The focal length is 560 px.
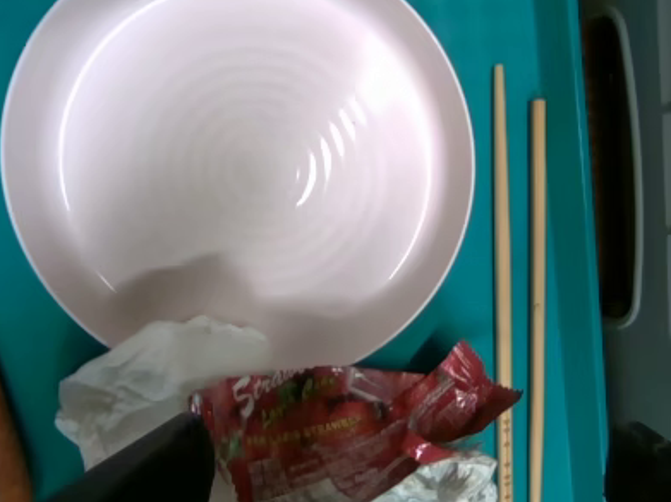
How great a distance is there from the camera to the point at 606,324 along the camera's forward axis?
0.897 ft

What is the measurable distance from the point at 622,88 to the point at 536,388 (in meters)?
0.154

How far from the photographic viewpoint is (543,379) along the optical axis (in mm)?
278

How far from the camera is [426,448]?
0.213m

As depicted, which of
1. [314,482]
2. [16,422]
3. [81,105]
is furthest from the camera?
[16,422]

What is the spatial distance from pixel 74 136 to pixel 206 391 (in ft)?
0.380

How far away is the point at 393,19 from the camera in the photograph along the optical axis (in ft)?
0.763

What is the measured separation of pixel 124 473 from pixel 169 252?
18.3 centimetres

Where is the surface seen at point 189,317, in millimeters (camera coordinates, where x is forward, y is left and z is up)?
(247, 61, -28)

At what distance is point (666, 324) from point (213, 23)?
0.772 feet

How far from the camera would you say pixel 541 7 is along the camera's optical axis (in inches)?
9.91

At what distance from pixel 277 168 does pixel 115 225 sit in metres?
0.070

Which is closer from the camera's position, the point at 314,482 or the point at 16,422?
the point at 314,482

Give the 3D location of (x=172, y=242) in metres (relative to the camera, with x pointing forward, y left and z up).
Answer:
(0.250, 0.068, 0.004)

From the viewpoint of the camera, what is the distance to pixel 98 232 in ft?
0.802

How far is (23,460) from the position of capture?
24.8 cm

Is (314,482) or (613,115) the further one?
(613,115)

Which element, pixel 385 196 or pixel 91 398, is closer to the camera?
pixel 91 398

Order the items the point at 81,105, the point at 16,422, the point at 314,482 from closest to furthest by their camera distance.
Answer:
the point at 314,482
the point at 81,105
the point at 16,422

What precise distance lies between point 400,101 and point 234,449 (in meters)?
0.159

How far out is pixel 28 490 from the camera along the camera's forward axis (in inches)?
9.70

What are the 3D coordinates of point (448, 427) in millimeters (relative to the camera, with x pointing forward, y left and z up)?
(236, -49, -76)

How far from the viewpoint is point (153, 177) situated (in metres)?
0.246
